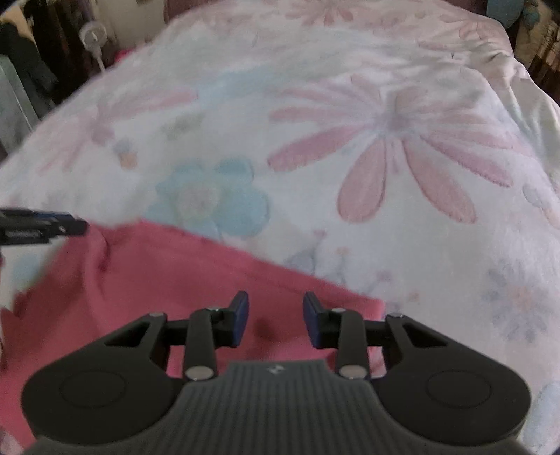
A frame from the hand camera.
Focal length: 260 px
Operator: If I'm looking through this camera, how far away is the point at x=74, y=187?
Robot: 309 millimeters
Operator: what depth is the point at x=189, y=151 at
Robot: 303 millimeters
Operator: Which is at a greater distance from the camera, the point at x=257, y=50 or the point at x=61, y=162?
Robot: the point at x=257, y=50
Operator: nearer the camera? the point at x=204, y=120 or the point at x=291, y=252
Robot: the point at x=291, y=252
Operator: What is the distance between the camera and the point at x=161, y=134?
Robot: 343 millimeters
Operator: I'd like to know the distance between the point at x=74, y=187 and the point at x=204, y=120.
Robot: 228 millimeters
